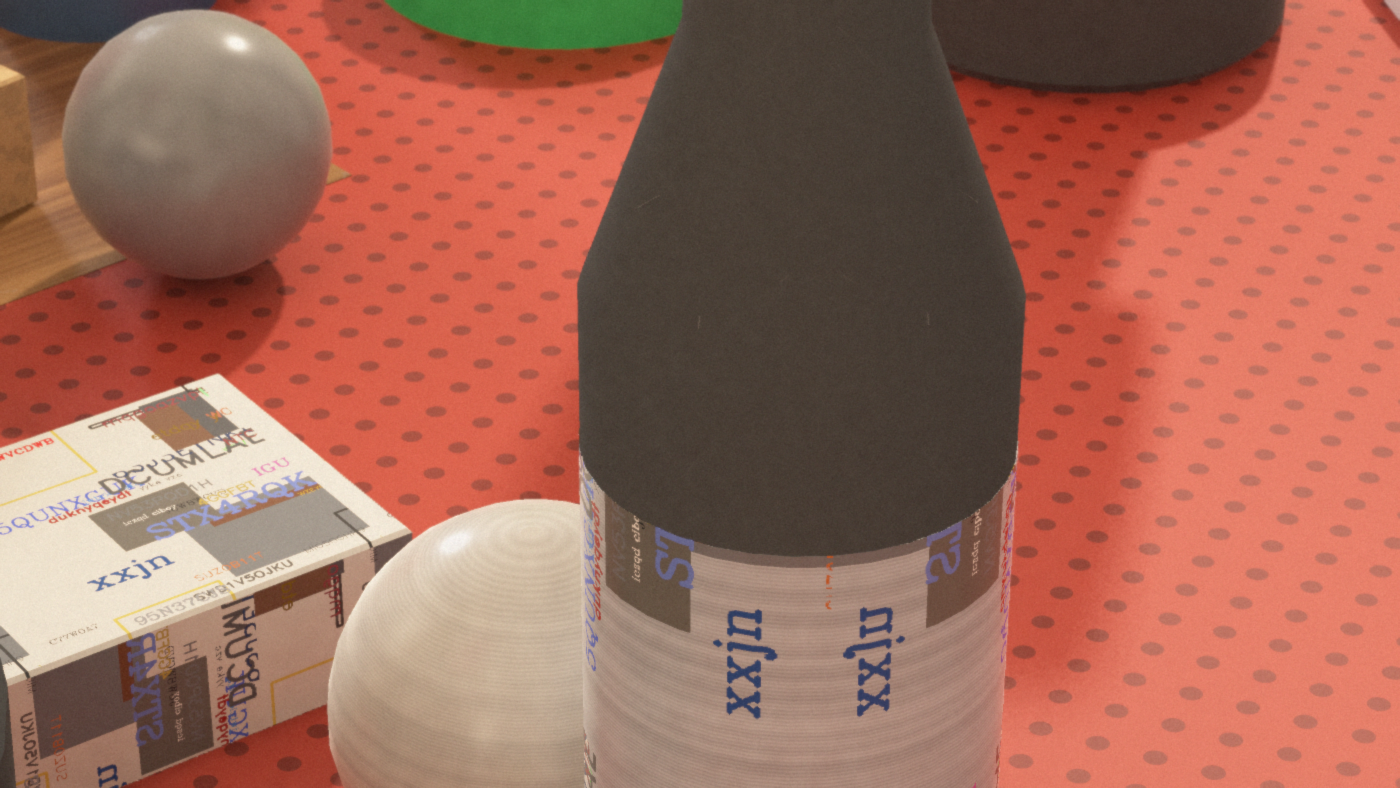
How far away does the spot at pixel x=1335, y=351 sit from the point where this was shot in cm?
73.5
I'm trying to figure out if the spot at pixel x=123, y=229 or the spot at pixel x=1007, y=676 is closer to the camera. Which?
spot at pixel x=1007, y=676
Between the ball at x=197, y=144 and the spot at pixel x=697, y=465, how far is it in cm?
29.2
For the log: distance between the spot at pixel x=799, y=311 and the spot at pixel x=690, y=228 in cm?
1.8
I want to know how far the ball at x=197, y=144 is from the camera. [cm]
72.3
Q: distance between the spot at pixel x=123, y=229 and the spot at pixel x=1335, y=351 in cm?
25.3
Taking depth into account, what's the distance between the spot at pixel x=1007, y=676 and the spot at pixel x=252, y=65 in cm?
21.3
